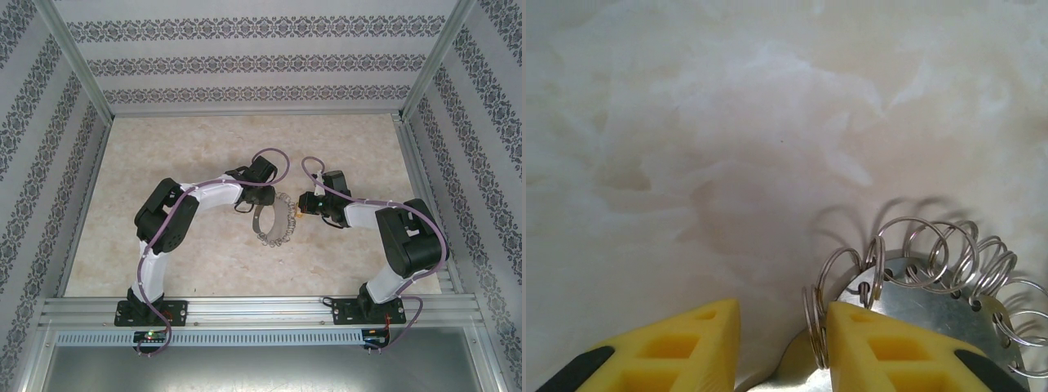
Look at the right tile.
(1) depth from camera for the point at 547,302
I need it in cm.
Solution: Its depth is about 8.8 cm.
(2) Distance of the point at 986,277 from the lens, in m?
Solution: About 0.116 m from the camera.
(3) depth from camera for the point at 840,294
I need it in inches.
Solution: That's 4.1 in.
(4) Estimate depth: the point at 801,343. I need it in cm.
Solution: About 10.2 cm from the camera.
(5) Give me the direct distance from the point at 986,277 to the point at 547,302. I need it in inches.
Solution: The distance is about 5.6 in.
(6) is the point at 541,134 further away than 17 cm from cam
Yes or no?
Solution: No
